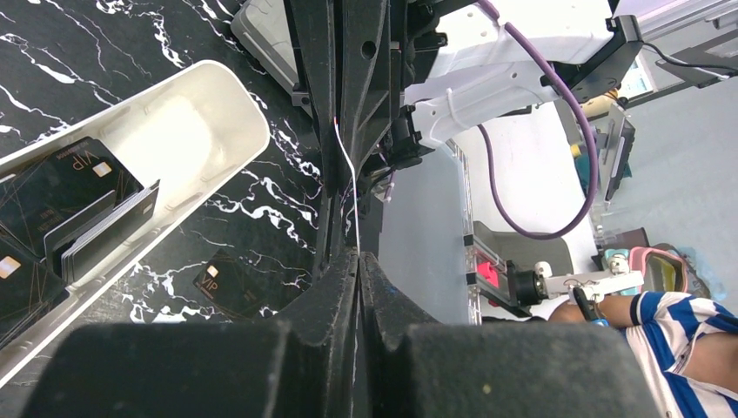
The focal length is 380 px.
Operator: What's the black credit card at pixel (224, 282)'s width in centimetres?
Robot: 5.0 cm
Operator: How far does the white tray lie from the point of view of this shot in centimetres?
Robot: 41.9 cm
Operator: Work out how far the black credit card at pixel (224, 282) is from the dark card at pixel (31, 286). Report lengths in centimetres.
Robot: 19.5 cm
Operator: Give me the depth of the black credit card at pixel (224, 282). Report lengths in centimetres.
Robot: 41.3 cm
